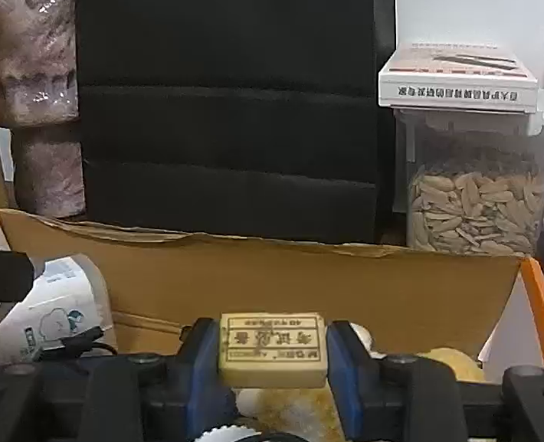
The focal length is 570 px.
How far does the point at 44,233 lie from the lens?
34.5 centimetres

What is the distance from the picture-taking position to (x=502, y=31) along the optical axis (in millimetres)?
440

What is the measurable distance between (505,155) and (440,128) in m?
0.051

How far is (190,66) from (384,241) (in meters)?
0.199

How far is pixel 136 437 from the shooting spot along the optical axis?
2.81 inches

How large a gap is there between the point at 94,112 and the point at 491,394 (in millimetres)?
432

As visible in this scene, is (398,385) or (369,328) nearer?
(398,385)

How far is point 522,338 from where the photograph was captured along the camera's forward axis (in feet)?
0.777

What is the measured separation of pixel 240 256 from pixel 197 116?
0.163 meters

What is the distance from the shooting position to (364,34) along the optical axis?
0.360 m

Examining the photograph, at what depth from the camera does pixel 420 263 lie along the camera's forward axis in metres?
0.282

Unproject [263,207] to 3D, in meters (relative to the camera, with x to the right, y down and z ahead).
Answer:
(-0.007, -0.011, 0.436)

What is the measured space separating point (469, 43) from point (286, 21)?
6.88 inches

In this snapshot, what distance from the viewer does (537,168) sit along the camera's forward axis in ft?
1.175

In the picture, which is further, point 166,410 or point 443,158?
point 443,158

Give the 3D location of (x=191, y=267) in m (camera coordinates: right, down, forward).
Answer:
(-0.045, 0.027, 0.322)

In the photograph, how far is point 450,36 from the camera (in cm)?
45.6

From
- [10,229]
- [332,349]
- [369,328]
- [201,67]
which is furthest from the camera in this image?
[201,67]

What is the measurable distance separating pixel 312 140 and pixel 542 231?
19.2cm

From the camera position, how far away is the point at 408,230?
1.344ft

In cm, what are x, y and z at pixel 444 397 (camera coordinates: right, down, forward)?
(2.7, 2.8, 8.4)

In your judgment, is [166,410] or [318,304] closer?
[166,410]

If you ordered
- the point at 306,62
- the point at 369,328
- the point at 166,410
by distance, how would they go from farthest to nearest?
the point at 306,62, the point at 369,328, the point at 166,410
